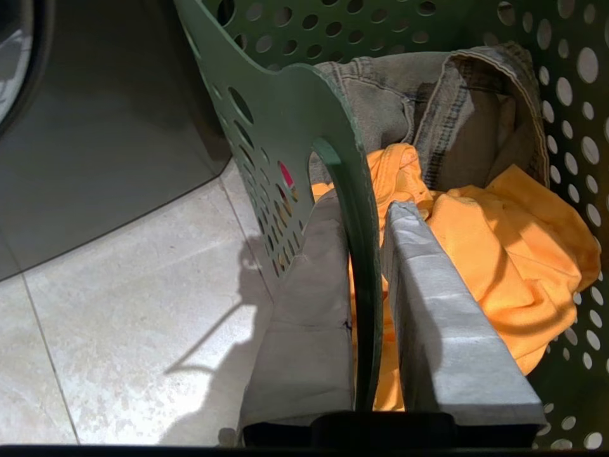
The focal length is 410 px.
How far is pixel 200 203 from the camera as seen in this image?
75.5cm

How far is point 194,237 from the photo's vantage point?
2.425ft

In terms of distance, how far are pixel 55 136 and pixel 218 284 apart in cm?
35.6

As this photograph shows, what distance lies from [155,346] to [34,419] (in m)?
0.208

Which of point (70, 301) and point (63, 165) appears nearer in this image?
point (63, 165)

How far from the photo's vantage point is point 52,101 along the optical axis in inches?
15.99

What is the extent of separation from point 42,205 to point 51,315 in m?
0.254

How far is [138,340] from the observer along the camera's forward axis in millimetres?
692

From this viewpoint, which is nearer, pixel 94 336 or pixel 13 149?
pixel 13 149

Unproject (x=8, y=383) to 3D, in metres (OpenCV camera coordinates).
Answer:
(-0.469, 0.247, 0.673)

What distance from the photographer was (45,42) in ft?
1.154

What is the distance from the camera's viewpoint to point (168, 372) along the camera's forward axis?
68.3cm

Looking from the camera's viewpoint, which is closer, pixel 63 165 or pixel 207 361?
pixel 63 165

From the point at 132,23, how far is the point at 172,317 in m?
0.469

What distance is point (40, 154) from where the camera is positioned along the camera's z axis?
0.454 meters

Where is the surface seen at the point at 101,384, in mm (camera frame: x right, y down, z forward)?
(-327, 251, 675)

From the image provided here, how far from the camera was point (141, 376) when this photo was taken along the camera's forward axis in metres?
0.680

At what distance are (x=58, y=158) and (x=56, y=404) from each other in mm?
422

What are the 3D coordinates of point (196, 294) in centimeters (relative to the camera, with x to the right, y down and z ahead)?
(-18.5, 11.4, 71.5)

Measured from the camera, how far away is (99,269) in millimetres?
716

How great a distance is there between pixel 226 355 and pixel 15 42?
51.5 cm
